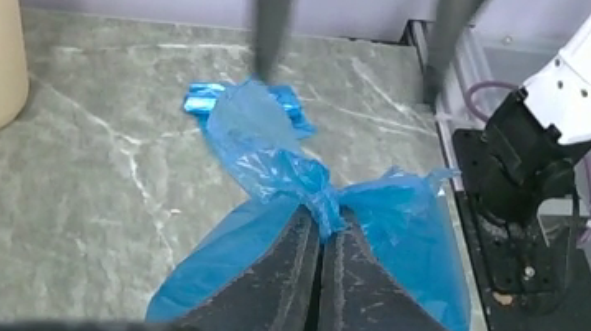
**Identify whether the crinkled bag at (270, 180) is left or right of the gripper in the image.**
left

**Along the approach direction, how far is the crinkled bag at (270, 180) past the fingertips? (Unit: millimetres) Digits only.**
13

